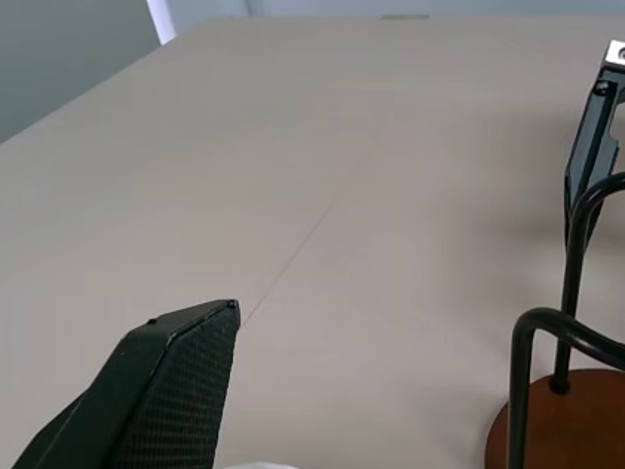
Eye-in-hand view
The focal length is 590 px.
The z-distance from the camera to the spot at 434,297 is 33 cm.
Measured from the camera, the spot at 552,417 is 25 cm away.
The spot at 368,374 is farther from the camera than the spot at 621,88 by 8 cm.
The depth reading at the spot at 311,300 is 35 cm.
